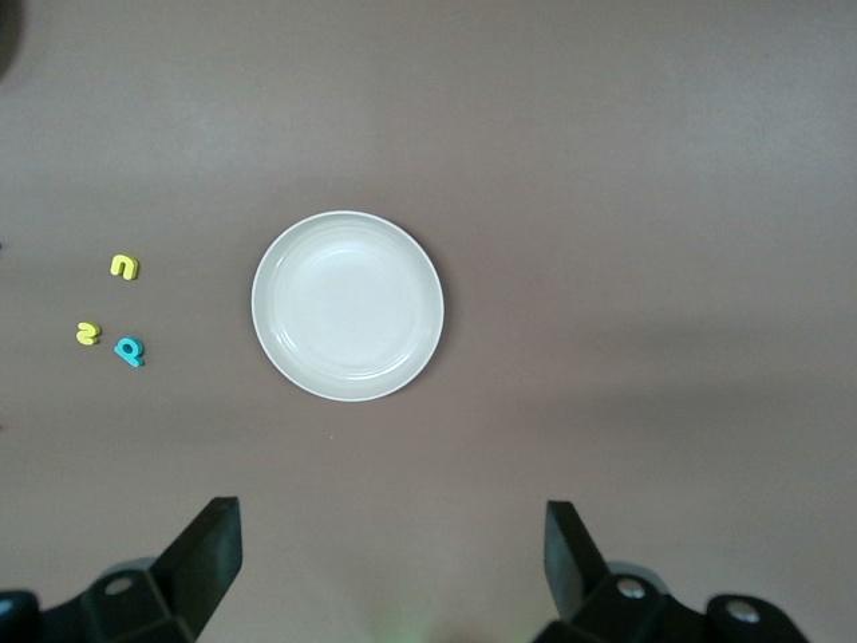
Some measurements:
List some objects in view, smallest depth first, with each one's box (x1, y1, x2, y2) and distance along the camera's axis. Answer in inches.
white plate: [252, 212, 443, 402], 21.7 in
yellow letter: [110, 255, 139, 280], 21.7 in
yellow letter: [76, 322, 102, 346], 22.3 in
blue letter: [114, 336, 145, 367], 22.7 in

